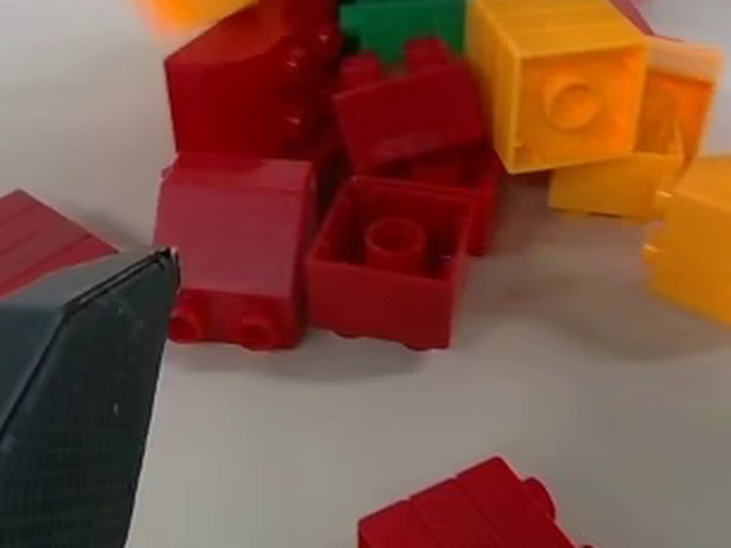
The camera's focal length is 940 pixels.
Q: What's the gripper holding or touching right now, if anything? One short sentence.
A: It doesn't appear to be holding anything.
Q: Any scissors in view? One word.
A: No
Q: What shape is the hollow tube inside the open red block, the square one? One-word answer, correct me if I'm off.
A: Round
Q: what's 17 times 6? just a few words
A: It's 102
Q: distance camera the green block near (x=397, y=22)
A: approx. 21.7 cm
